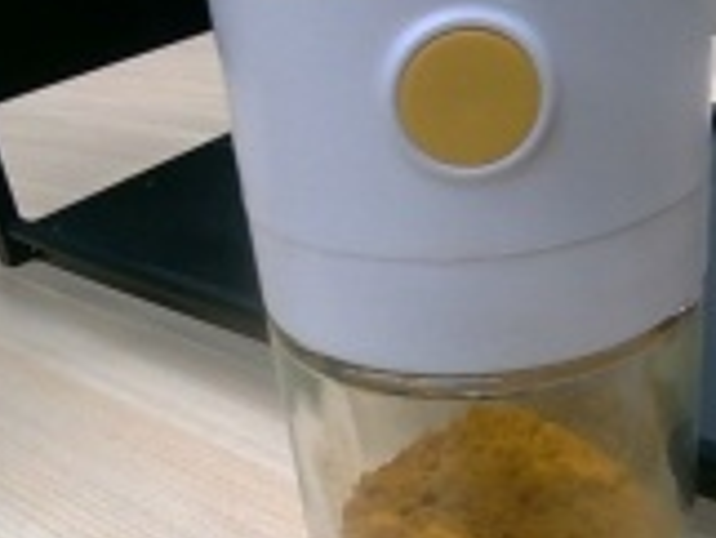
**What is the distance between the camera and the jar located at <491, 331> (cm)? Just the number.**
11.4

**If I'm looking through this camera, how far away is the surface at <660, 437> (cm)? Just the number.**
13.3

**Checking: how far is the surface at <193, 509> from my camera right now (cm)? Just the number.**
23.3

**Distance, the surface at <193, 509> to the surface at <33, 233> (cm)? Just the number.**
17.2

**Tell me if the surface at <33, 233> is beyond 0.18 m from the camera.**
yes

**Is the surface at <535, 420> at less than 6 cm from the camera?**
no

